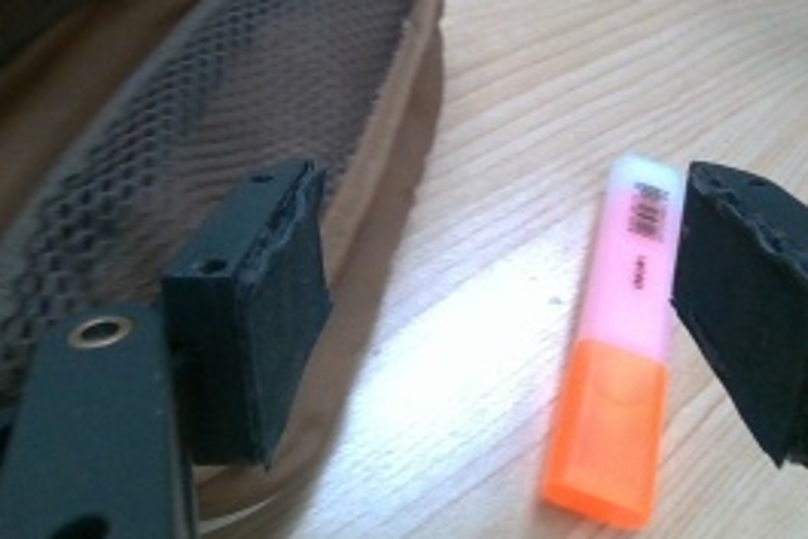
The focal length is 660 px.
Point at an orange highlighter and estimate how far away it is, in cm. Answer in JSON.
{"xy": [602, 461], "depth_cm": 15.3}
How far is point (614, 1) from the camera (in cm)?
31.9
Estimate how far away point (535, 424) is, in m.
0.172
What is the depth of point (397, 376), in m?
0.175
